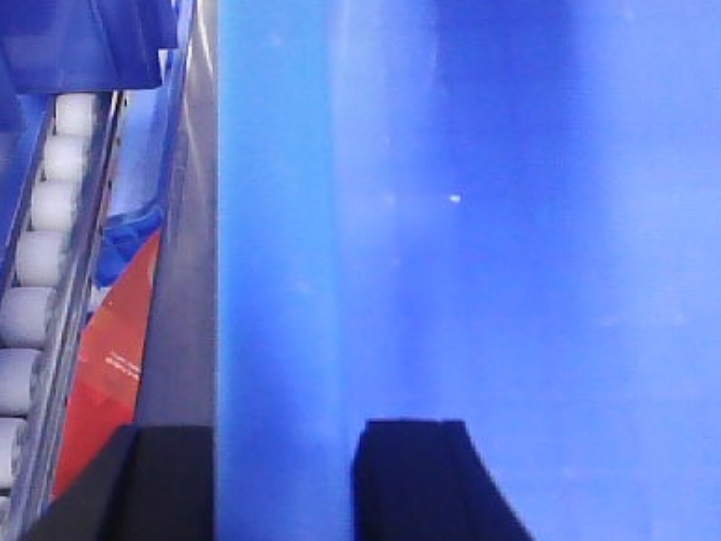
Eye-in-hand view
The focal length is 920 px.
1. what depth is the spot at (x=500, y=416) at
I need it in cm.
It's 27.1cm away.
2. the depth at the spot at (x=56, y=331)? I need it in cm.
Approximately 44.8cm.
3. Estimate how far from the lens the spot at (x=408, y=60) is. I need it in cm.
Around 32.0cm.
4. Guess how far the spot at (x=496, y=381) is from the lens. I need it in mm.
Depth: 275mm.
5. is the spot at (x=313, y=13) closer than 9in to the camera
Yep
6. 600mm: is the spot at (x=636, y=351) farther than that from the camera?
Nope
